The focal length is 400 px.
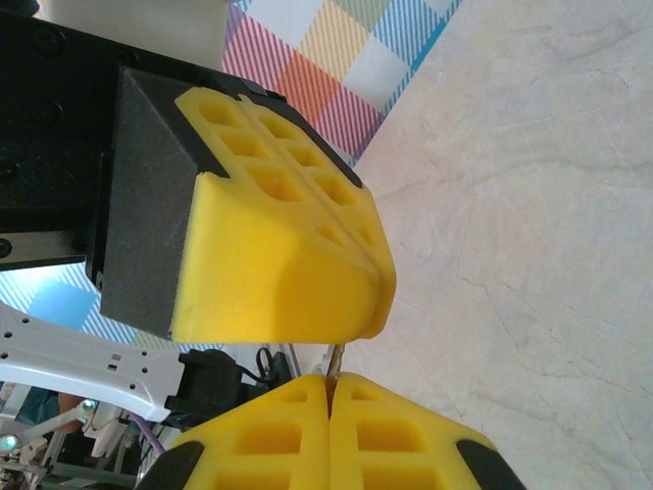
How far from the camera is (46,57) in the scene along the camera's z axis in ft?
0.279

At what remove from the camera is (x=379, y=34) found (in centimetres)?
63.1

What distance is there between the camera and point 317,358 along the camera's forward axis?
498mm

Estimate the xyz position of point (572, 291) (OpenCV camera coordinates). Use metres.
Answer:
(0.169, 0.030, 0.268)

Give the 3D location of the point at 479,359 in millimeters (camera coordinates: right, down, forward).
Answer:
(121, 87, 306)

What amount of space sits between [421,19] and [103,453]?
4.667 feet

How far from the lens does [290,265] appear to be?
0.236 ft

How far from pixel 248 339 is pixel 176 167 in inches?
1.36

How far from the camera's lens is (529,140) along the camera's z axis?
1.177 ft

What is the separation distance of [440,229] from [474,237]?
0.161 feet

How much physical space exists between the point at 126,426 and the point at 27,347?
105.7 cm

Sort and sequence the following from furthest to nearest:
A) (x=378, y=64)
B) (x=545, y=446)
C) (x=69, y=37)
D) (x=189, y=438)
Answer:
(x=378, y=64) → (x=545, y=446) → (x=69, y=37) → (x=189, y=438)

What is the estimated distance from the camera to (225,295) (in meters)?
0.074

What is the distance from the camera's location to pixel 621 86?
0.303m

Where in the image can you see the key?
(334, 359)

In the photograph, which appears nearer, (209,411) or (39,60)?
(39,60)

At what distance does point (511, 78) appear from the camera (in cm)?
41.5

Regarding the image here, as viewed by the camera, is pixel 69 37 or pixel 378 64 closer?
pixel 69 37
